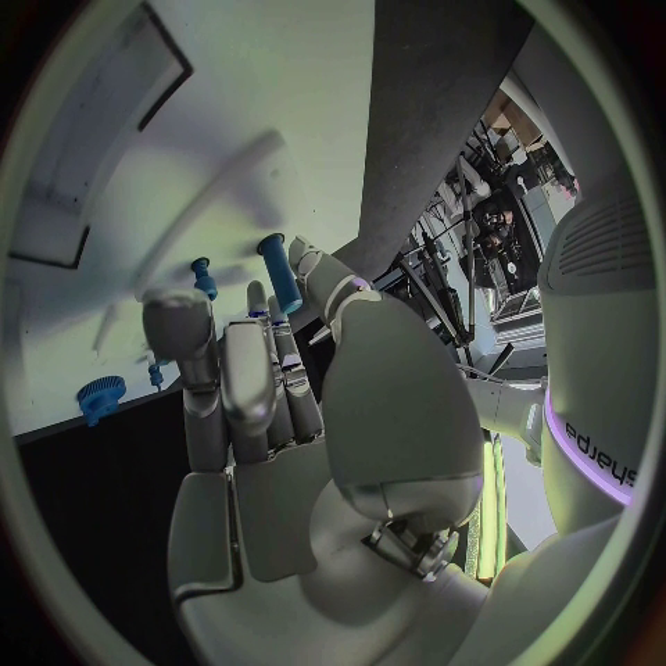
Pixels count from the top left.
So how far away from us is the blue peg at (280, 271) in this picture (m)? 0.115
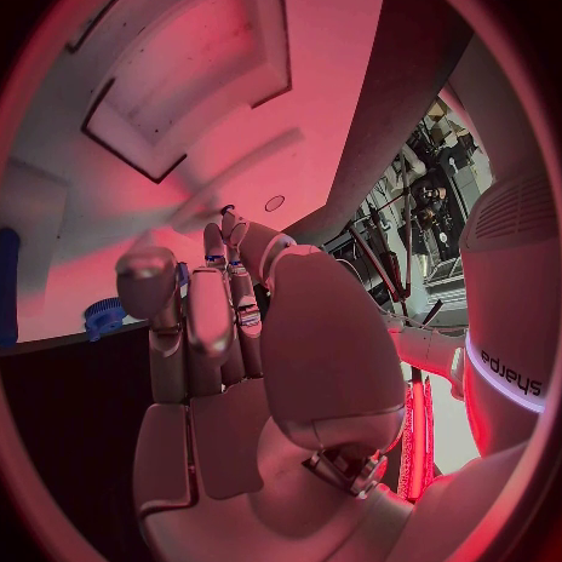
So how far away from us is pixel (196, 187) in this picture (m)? 0.090
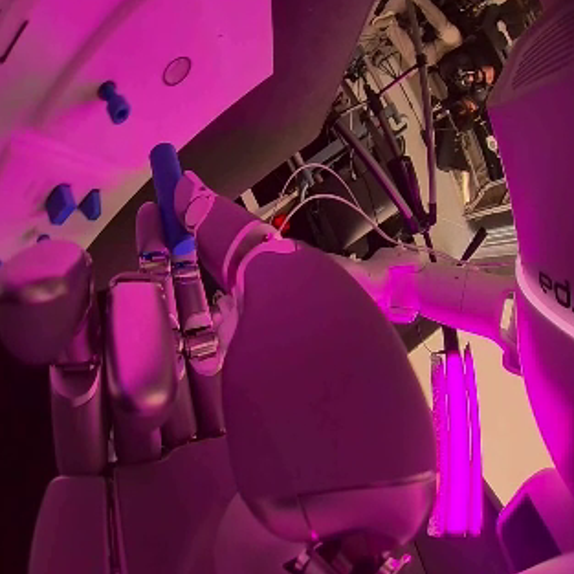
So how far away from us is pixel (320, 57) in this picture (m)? 0.263
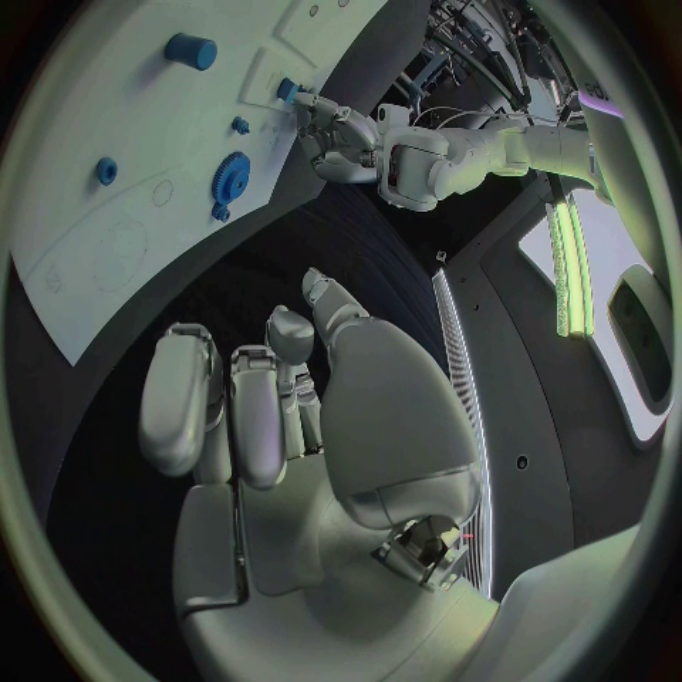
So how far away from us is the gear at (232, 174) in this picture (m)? 0.184
